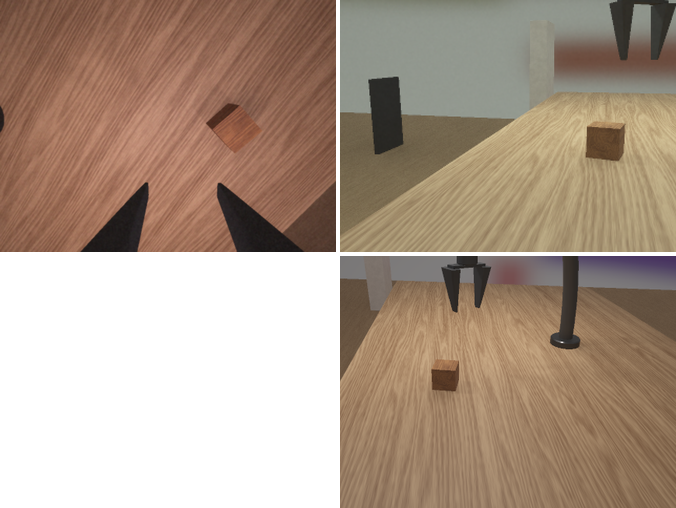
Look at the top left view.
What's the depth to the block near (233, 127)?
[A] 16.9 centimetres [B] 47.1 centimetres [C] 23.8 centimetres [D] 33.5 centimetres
C
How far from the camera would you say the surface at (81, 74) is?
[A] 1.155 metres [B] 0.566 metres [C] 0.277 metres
C
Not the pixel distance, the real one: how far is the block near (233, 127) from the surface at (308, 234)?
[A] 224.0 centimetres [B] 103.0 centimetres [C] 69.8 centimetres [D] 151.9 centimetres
D
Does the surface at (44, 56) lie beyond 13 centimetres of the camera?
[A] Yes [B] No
A
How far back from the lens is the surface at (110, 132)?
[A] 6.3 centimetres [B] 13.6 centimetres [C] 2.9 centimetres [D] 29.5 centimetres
D
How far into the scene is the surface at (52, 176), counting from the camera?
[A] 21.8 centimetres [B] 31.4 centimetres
B
